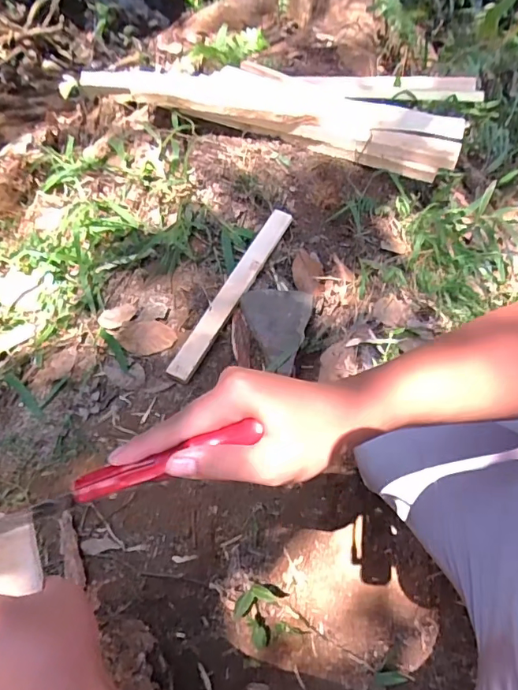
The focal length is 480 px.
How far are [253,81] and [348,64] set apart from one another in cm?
36.2

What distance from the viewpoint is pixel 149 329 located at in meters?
0.832

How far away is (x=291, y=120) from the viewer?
97.2 cm

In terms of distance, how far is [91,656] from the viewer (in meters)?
0.361

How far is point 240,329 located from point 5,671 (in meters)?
0.563

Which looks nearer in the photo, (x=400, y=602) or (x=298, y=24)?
(x=400, y=602)

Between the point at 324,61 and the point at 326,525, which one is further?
the point at 324,61

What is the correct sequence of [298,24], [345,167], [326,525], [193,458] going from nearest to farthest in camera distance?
[193,458] < [326,525] < [345,167] < [298,24]

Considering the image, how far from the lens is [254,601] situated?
0.595 metres

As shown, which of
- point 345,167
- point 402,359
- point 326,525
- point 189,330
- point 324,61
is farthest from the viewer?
point 324,61

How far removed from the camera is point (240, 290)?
0.842m

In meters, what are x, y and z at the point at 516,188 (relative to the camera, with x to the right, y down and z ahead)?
(0.681, -0.413, 1.222)

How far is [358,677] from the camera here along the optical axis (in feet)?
2.089

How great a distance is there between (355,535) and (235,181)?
0.696 meters

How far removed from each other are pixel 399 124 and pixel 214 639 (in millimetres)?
945

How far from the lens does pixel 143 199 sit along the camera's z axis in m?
0.978

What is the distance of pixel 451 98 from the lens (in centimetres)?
109.2

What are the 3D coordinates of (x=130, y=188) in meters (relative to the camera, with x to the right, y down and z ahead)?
(-0.265, -0.325, 0.993)

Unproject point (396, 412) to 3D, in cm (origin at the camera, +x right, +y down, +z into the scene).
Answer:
(10.2, 5.0, 35.1)

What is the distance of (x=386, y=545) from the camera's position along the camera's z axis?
76.3 cm

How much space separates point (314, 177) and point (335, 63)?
0.551 meters

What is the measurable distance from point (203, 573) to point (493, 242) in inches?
36.07

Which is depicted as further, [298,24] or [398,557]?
[298,24]
